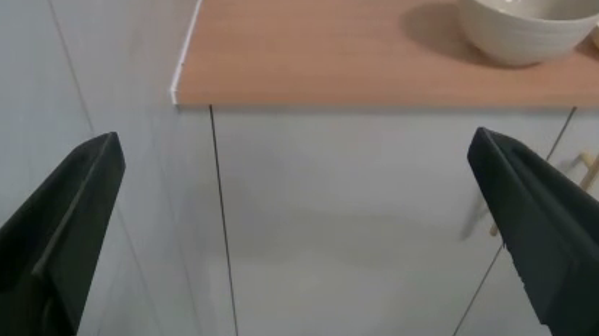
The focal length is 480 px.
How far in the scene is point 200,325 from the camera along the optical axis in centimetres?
64.0

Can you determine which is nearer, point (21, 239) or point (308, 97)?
point (21, 239)

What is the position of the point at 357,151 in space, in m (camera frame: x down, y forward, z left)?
(-0.018, 0.530, -0.063)

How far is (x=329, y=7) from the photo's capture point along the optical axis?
22.72 inches

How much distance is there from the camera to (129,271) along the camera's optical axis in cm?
32.5

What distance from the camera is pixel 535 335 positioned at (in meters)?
0.902

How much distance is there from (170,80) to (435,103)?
0.851 ft

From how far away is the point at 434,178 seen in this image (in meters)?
0.570

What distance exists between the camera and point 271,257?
2.199 ft

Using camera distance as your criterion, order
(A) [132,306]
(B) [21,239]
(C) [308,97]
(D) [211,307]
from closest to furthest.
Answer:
(B) [21,239]
(A) [132,306]
(C) [308,97]
(D) [211,307]

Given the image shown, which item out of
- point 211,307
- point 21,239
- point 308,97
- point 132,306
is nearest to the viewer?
point 21,239

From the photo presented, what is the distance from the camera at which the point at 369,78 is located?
1.588 feet

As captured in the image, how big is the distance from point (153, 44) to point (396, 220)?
39.0 cm

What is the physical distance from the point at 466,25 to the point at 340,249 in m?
0.330

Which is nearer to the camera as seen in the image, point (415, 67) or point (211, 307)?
point (415, 67)

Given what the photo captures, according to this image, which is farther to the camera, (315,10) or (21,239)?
(315,10)

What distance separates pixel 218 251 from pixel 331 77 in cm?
30.7

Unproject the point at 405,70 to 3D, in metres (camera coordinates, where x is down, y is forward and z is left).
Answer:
(-0.101, 0.495, -0.108)

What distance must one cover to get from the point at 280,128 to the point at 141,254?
0.206 metres

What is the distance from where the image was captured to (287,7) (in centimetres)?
56.9

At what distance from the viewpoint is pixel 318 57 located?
1.637 ft

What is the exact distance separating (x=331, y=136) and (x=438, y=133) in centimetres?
11.5

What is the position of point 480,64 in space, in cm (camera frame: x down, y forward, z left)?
(-10.9, 50.9, -18.9)
